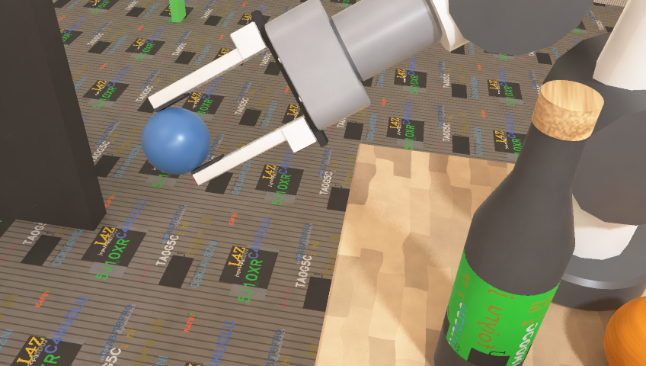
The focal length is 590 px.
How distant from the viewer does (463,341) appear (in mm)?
385

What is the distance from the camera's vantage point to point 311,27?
44.2cm

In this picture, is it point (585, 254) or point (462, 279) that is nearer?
point (462, 279)

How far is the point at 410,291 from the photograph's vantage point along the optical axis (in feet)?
1.60

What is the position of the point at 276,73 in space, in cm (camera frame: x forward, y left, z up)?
(246.0, 19.7, 45.9)

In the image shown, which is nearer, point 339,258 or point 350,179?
point 339,258

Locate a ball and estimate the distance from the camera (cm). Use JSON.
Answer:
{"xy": [175, 140], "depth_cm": 47.0}

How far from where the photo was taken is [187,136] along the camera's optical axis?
474 mm

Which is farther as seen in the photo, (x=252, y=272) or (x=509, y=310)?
(x=252, y=272)

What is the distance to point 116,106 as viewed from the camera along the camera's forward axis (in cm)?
221.1

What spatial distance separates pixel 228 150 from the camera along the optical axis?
202.8 cm

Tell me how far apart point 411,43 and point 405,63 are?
2194mm

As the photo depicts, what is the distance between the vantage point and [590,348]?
452mm

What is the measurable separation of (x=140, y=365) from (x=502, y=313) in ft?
3.93

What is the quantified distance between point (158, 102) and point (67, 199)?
4.216 feet

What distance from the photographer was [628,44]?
0.39m

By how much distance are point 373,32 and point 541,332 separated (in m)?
0.27

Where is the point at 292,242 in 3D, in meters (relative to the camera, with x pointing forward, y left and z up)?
(1.700, 0.089, -0.171)

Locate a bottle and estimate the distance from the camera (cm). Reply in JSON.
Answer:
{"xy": [520, 238], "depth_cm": 32.2}
